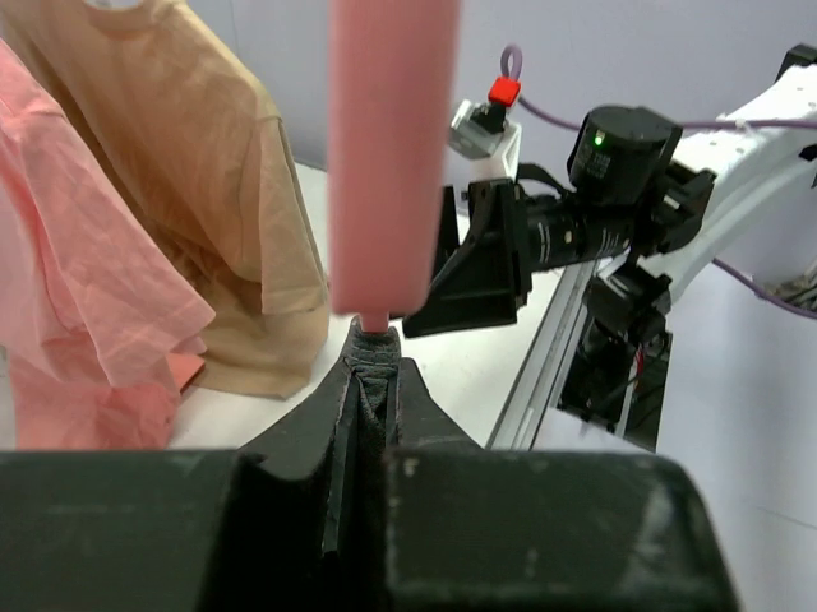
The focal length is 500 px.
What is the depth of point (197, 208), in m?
0.569
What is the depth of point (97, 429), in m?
0.507
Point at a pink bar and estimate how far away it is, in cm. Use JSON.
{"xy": [392, 50], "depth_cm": 7.8}
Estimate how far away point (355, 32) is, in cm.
7.7
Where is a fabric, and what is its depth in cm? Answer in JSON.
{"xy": [183, 128], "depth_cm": 49.7}
